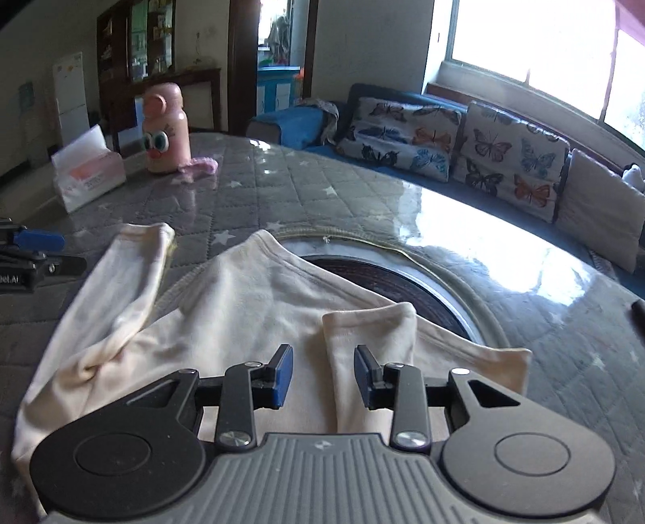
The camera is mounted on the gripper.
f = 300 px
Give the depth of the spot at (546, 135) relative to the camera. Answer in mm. 1067 millimetres
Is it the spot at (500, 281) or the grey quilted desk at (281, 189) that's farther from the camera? the grey quilted desk at (281, 189)
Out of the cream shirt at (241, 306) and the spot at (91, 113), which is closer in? the cream shirt at (241, 306)
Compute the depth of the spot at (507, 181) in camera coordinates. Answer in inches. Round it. 49 inches
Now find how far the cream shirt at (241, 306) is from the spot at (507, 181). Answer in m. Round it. 1.51 metres
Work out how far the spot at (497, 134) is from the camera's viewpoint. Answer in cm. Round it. 121 centimetres
